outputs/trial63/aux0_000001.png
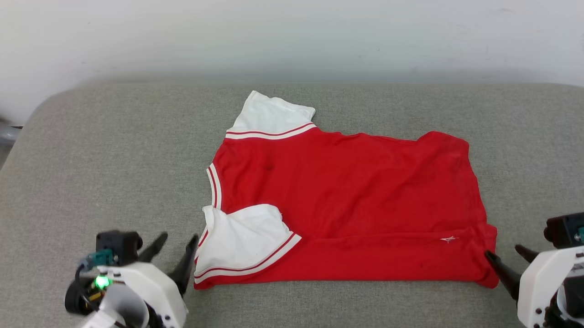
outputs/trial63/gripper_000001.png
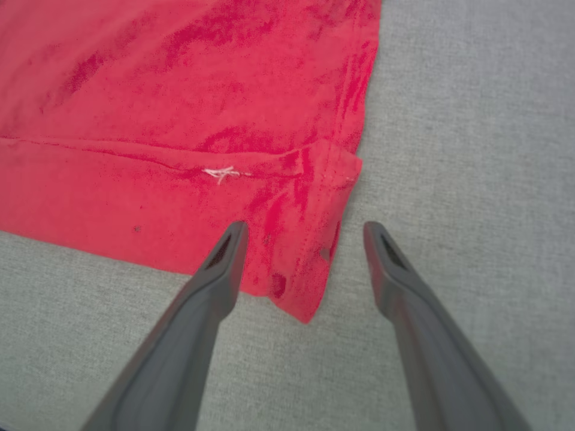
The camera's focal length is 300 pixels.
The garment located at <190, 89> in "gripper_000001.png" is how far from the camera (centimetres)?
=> 18.8 cm.
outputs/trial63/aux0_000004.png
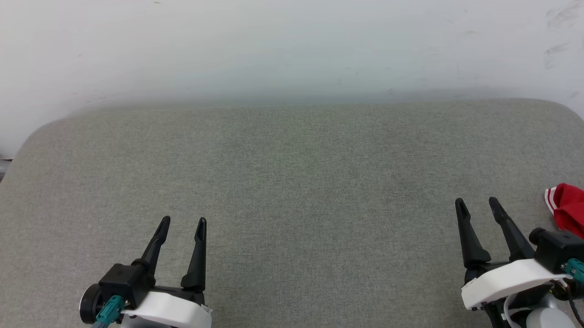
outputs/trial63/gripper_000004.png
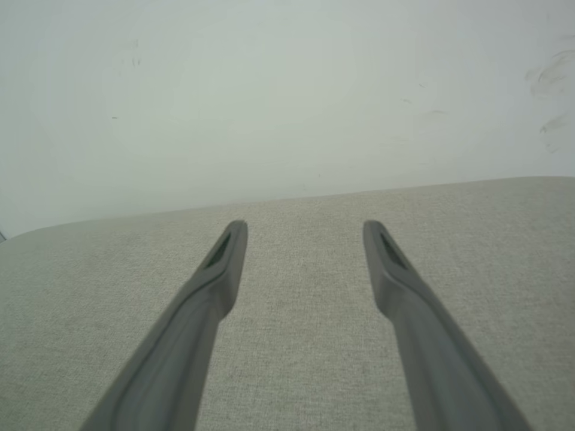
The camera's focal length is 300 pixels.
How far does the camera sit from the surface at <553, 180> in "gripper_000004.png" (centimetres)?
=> 38.5 cm.
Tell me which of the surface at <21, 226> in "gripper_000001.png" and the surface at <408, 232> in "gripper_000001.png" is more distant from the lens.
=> The surface at <21, 226> in "gripper_000001.png".
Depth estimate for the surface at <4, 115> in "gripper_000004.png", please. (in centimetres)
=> 68.7 cm.
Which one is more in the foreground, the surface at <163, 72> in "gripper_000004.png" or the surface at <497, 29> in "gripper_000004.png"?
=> The surface at <497, 29> in "gripper_000004.png".
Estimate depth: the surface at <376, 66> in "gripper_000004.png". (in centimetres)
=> 49.4 cm.
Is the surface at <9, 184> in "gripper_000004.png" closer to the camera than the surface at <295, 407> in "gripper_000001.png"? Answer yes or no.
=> No.
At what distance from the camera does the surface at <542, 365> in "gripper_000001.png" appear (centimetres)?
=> 13.4 cm.
